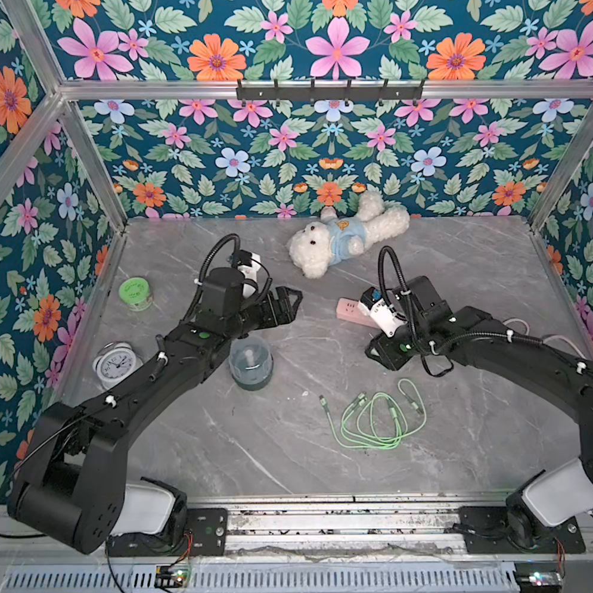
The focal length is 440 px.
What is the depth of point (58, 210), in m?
1.00
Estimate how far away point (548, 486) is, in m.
0.59
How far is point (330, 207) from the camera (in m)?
1.23
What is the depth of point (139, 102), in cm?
98.5
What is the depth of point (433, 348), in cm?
64.5
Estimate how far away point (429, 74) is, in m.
0.94
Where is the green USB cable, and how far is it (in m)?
(376, 421), 0.877 m
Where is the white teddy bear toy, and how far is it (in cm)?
(314, 246), 106.1 cm
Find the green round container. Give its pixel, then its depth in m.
(134, 291), 1.020 m
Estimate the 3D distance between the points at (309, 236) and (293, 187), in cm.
18.8
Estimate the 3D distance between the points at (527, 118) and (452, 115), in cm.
17.4
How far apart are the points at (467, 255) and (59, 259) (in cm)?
100.7
